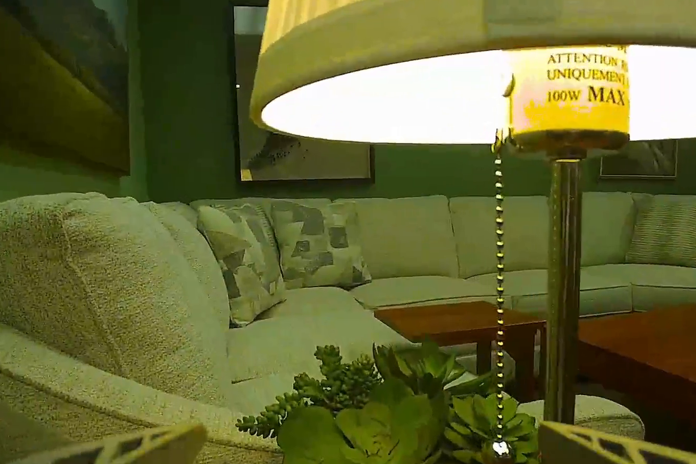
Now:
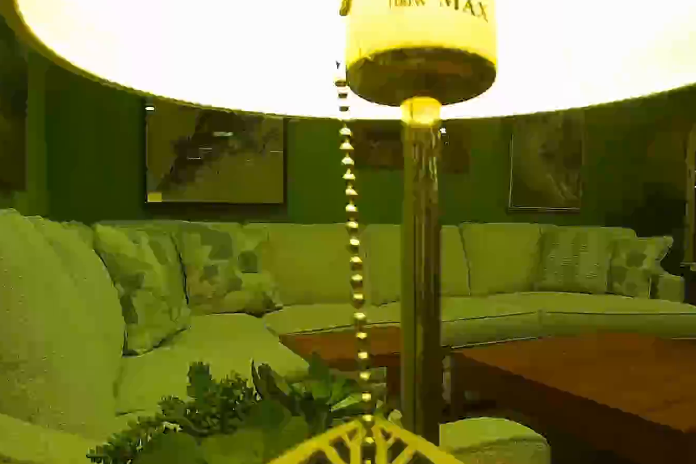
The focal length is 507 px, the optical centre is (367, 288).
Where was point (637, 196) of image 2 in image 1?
out of view
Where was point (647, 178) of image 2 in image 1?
out of view
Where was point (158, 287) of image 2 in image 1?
[257, 263]
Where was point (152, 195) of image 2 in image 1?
[245, 174]
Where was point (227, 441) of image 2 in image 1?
[358, 414]
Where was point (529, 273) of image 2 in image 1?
[621, 244]
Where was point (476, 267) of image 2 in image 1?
hidden
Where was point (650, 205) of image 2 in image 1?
out of view
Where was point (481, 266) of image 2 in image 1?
hidden
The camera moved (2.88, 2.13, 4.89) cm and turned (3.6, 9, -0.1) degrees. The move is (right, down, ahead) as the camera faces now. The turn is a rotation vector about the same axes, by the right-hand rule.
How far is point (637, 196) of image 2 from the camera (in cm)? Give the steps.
Same point in image 1: out of view, so can't triangulate
Depth ≈ 409.9 cm
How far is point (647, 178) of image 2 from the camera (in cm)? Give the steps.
Same point in image 1: out of view, so can't triangulate
Depth ≈ 411.4 cm
